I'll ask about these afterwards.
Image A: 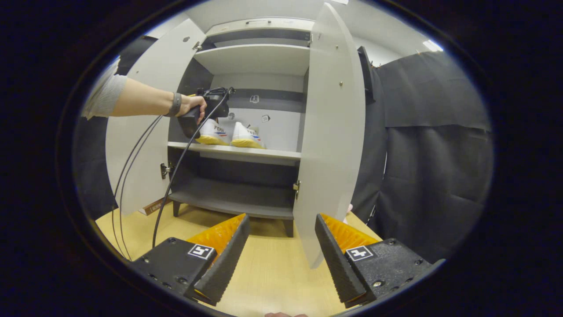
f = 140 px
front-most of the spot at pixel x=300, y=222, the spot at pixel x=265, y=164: the spot at pixel x=300, y=222
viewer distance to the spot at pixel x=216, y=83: 58.8cm
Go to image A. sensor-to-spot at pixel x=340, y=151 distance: 16.5cm
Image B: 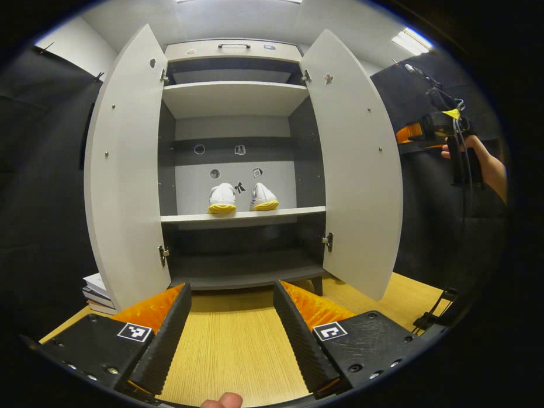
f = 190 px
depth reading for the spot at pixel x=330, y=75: 38.3cm
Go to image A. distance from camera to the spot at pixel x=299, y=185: 35.2cm
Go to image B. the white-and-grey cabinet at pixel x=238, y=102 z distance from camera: 60.7cm
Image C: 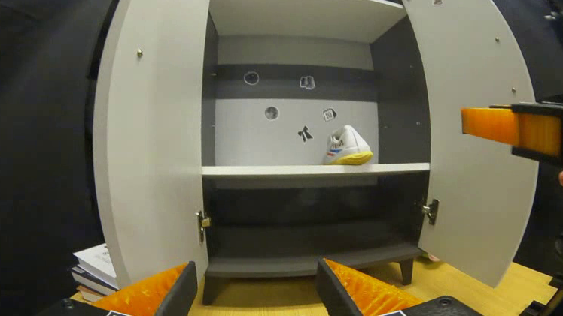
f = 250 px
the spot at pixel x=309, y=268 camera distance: 38.5cm
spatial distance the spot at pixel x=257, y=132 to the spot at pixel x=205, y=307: 54.7cm
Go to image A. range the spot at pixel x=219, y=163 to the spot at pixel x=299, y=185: 43.5cm
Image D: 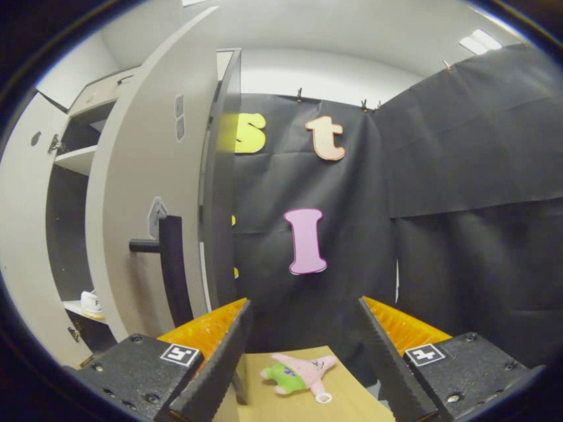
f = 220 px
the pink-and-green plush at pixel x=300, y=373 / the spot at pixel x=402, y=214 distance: 86.1cm
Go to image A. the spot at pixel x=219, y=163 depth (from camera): 61.6cm
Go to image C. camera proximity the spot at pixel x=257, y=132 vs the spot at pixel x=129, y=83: the spot at pixel x=129, y=83
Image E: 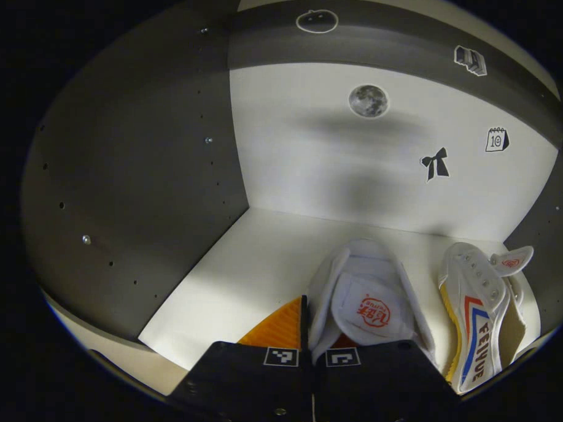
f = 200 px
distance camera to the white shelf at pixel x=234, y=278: 19.7cm
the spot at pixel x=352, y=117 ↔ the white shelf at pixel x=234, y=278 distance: 24.9cm
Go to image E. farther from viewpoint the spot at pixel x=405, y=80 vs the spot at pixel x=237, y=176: the spot at pixel x=237, y=176
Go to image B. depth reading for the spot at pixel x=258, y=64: 54.2cm
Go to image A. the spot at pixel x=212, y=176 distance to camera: 62.3cm
